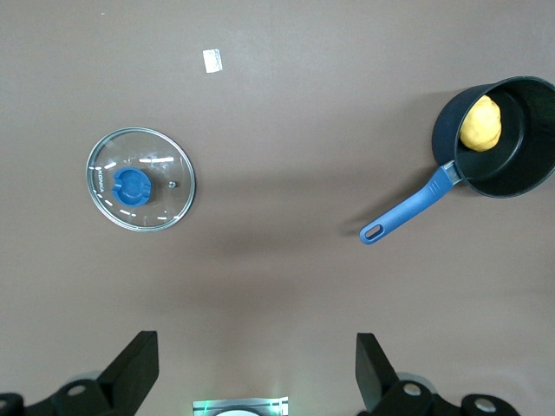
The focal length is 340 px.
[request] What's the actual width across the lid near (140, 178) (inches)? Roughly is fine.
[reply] 7 inches
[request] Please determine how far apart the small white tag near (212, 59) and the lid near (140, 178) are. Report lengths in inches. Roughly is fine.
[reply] 8 inches
